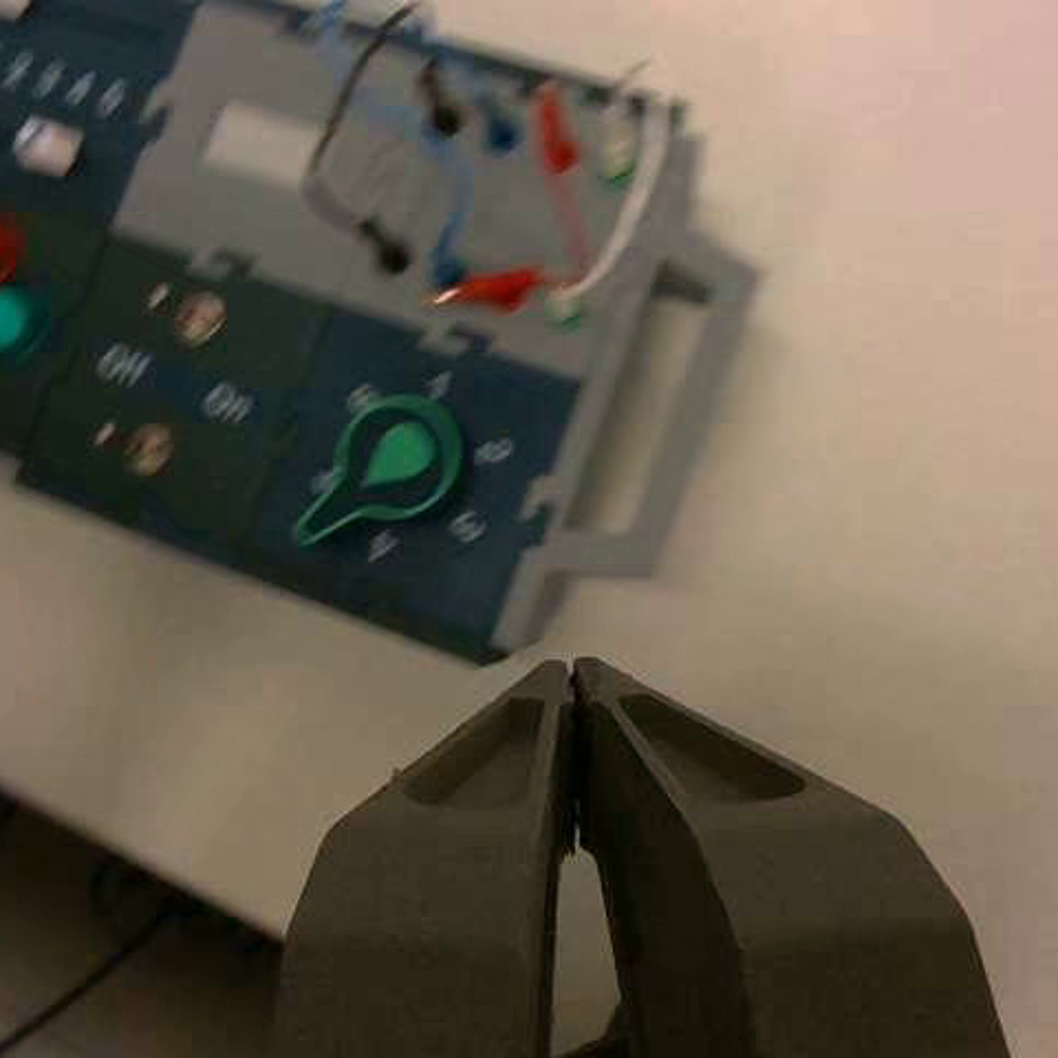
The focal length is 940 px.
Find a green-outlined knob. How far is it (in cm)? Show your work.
Position in the image: (400, 441)
Endpoints: (358, 414), (387, 521)
Size in pixels = sqrt((387 - 358)**2 + (521 - 414)**2) = 111 px
Physical size ~ 3.9 cm
Depth = focal length * physical size / size in pixels = 940 * 3.9 / 111 = 33.0 cm
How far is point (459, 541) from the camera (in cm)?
33.8
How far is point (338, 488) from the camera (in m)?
0.325
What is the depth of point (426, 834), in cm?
8.3
